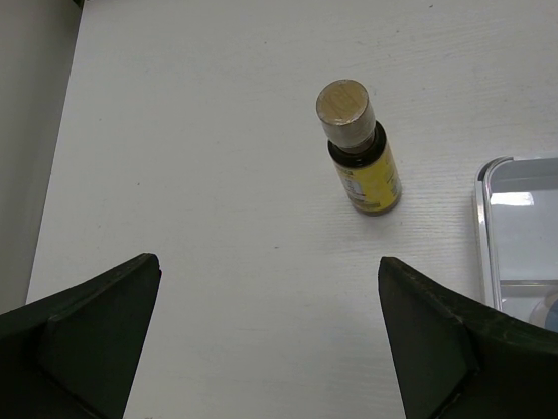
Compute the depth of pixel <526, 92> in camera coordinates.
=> Looks like 32.5 cm.
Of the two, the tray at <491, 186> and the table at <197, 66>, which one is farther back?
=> Looks like the table.
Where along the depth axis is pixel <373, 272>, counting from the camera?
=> Depth: 32.6 cm.
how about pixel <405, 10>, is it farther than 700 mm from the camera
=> No
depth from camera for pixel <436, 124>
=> Its depth is about 34.4 cm.
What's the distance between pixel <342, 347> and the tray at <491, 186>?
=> Approximately 16.9 cm.
